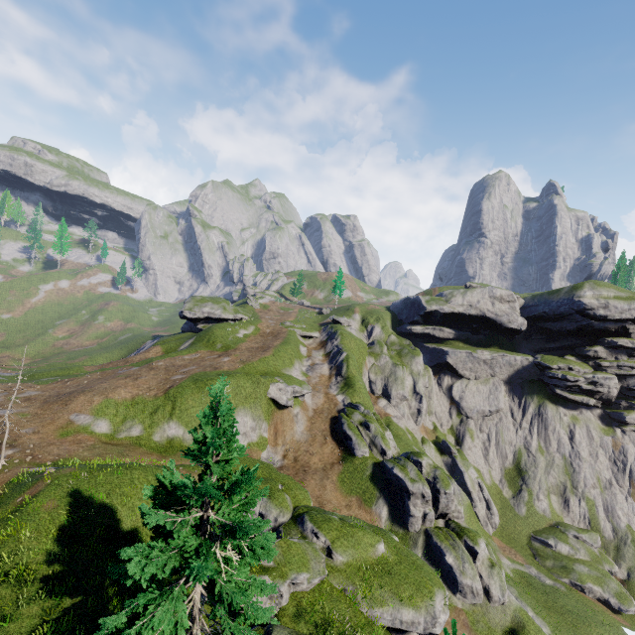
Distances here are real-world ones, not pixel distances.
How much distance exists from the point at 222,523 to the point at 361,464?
86.3ft

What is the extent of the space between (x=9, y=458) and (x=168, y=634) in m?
22.6

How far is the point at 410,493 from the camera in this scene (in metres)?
30.0

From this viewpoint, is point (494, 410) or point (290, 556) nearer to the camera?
point (290, 556)

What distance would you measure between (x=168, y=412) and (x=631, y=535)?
68.6 meters

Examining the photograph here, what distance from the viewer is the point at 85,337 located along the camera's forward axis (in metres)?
79.9

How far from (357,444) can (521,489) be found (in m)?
37.0

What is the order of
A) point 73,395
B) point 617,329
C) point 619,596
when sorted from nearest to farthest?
point 73,395 < point 619,596 < point 617,329

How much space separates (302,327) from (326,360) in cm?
1112

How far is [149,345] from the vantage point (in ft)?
212

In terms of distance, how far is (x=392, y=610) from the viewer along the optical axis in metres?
17.2

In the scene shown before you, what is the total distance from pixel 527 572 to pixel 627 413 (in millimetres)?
35647

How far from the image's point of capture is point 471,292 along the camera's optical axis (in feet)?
217

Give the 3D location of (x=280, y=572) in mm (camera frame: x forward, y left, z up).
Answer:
(16188, 1897, -13026)

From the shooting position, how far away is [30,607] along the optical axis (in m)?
13.7

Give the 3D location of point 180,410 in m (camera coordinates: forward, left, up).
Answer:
(34.31, 14.85, -10.03)

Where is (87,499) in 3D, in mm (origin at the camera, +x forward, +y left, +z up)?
(18844, 13632, -10806)

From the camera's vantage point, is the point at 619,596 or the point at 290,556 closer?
the point at 290,556

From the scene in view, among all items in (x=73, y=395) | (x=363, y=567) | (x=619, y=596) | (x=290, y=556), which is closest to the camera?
(x=290, y=556)

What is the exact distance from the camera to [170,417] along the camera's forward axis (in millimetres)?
33812

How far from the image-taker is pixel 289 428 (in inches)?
1495

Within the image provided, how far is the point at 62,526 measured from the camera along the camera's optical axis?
56.8ft

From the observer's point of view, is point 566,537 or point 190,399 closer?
point 190,399
